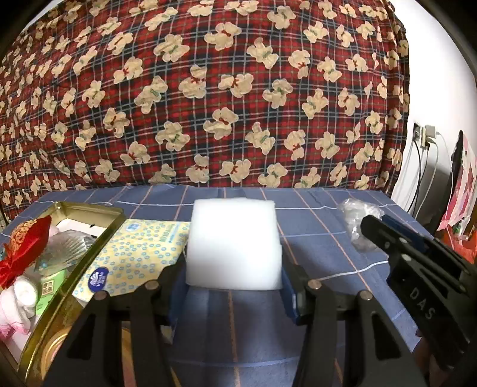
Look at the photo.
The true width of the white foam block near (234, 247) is 54 mm.
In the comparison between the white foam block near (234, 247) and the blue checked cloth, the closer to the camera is the white foam block.
